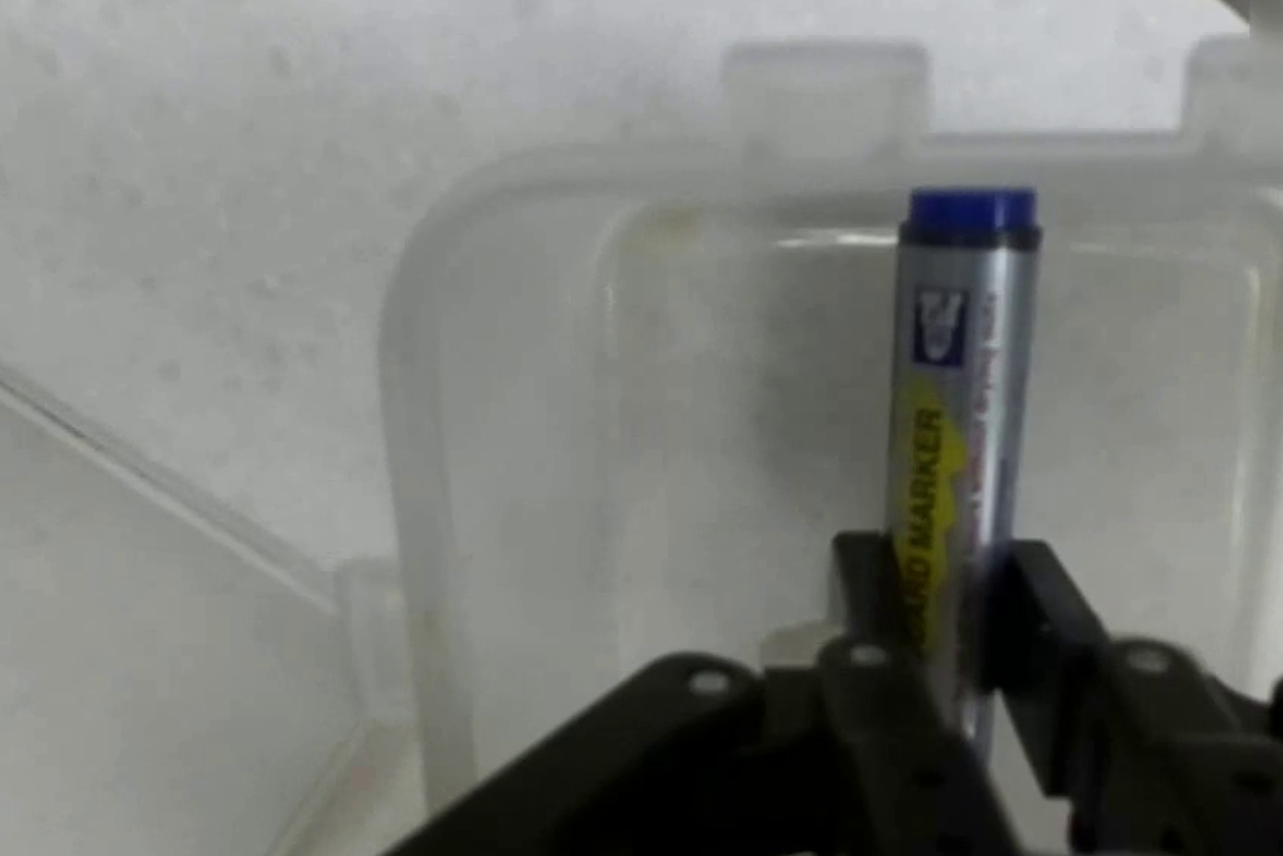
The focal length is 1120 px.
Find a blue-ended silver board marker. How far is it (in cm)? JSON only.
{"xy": [967, 236], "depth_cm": 14.1}
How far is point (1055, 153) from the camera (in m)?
0.163
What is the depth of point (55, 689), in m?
0.180
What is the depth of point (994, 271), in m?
0.141
